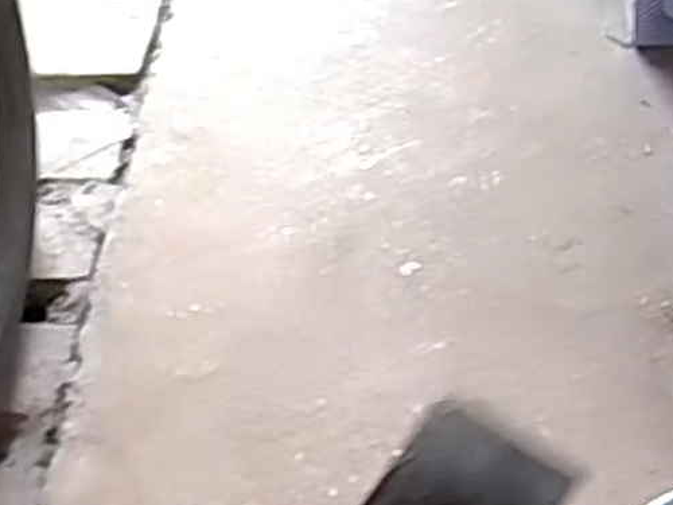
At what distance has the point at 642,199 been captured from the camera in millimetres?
993

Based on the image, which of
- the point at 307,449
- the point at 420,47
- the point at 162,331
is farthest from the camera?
the point at 420,47

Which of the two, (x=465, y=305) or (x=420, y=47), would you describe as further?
(x=420, y=47)

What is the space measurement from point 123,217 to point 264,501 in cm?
37.6

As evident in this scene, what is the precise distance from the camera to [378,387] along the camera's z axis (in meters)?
0.90

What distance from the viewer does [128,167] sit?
1.13 m

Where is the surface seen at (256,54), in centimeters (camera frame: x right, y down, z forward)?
(-9.9, -25.3, 124.0)

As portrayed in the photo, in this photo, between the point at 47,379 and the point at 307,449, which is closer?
the point at 307,449

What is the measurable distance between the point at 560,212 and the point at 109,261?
1.565ft

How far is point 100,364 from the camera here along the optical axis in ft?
3.18

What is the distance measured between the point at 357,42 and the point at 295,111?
14.5 cm

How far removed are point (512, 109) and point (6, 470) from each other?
0.65m

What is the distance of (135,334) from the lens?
3.214 feet

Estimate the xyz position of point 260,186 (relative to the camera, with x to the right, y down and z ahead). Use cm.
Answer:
(-8.1, -7.4, 108.1)

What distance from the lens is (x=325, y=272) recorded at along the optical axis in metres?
0.99

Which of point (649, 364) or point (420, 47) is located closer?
point (649, 364)

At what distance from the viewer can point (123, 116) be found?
1213 millimetres

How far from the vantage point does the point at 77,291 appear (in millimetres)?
1086

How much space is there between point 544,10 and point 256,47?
1.243 ft

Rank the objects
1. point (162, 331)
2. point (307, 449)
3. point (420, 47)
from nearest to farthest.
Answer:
point (307, 449)
point (162, 331)
point (420, 47)

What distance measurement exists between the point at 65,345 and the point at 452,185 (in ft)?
1.43

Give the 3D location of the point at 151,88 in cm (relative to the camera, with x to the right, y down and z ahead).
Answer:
(-22.5, -20.5, 123.2)

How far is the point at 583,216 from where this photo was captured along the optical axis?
3.272 feet
